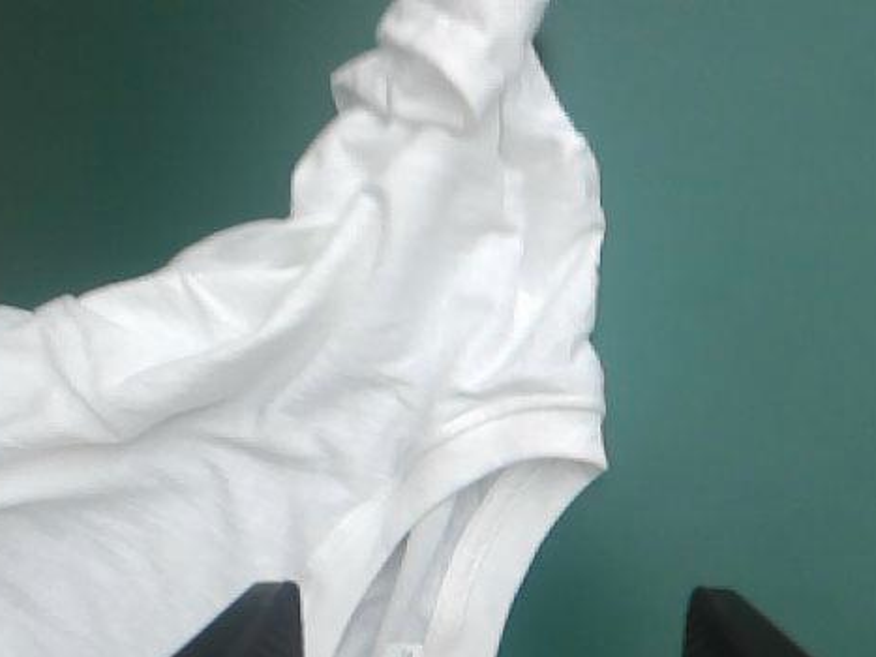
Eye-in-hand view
In the camera image, which side of the T-shirt seen at x=167, y=415 is the gripper on: left or right?
Answer:
Right
In the direction the gripper is pointing, would moving 0.13 m leave the fingertips short of the T-shirt seen at x=167, y=415?
Answer:
Yes
